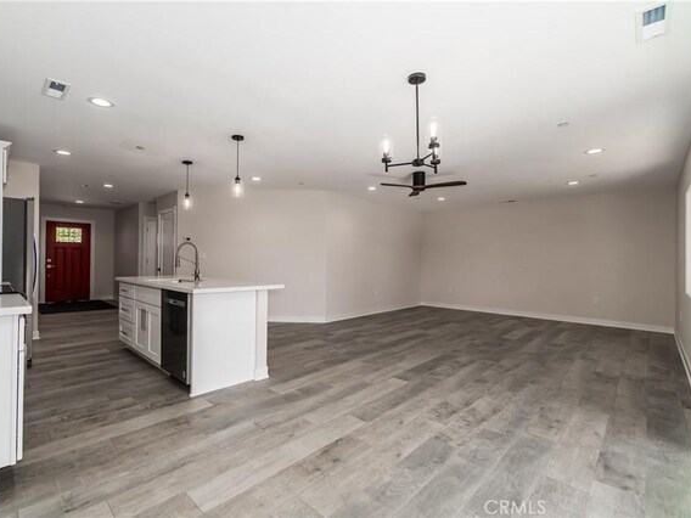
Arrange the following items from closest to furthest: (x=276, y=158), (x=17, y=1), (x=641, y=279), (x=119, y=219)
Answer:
(x=17, y=1) → (x=276, y=158) → (x=641, y=279) → (x=119, y=219)

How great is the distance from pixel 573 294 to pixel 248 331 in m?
6.33

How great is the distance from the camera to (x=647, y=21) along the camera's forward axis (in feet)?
6.14

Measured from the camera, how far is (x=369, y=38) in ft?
6.51

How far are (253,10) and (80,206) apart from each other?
348 inches

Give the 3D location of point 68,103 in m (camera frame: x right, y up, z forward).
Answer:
(-2.30, 1.29, 2.79)

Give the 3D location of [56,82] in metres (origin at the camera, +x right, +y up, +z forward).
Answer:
(-2.11, 1.29, 2.45)

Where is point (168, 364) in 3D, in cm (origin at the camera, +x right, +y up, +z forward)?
(-164, -97, 315)

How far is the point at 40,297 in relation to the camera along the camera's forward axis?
7771 mm

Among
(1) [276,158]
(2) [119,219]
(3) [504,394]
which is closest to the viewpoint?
(3) [504,394]

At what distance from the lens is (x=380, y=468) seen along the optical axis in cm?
194

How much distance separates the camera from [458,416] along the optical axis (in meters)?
2.62

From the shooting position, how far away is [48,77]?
2.39 m

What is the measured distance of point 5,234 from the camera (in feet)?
11.4

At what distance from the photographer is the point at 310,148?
3940 mm

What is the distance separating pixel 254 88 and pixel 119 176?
3948 mm

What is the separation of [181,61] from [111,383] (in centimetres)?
276

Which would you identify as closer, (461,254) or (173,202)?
(173,202)

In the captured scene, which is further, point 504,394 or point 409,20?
point 504,394

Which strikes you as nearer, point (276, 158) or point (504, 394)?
point (504, 394)

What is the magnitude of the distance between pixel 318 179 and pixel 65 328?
458 cm

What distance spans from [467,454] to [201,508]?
1.51m

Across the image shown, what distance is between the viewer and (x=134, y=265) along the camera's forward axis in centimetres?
763
